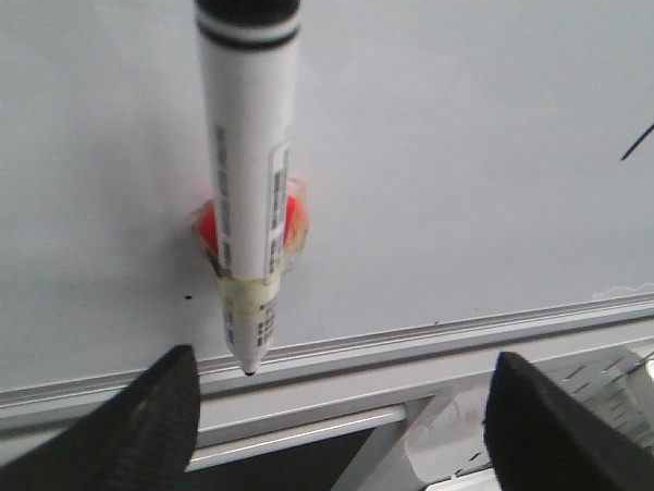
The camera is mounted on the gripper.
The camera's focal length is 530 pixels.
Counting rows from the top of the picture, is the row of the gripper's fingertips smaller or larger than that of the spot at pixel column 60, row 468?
smaller
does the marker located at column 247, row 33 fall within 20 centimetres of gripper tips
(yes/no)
yes
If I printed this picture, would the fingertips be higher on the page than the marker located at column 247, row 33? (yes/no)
no
